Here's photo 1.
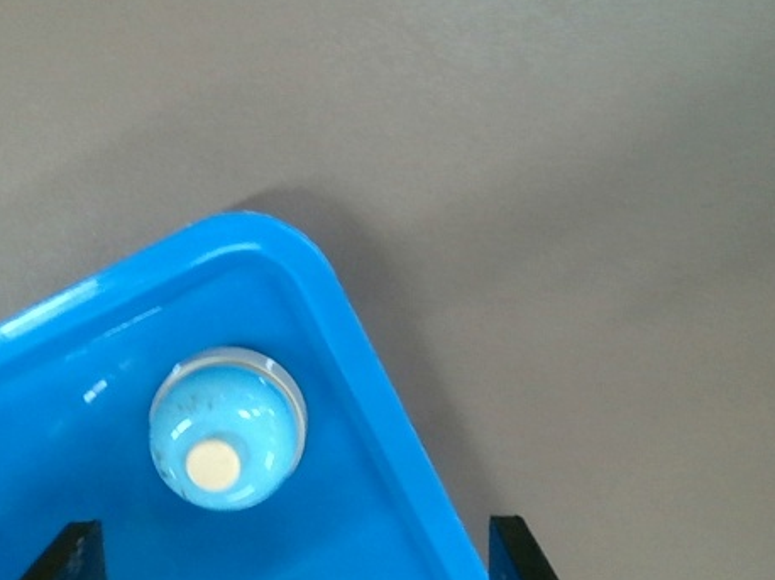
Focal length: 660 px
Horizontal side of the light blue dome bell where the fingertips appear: right
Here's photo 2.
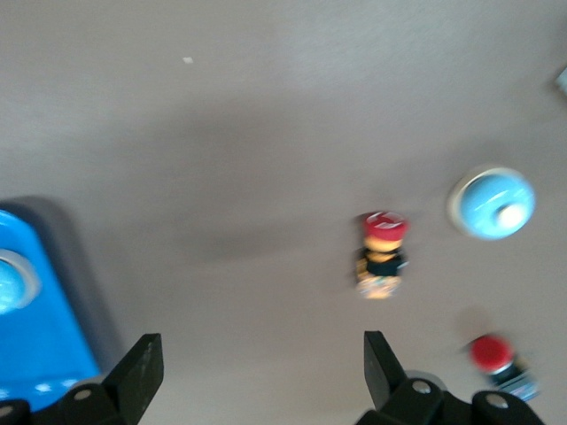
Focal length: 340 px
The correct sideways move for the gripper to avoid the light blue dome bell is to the left.
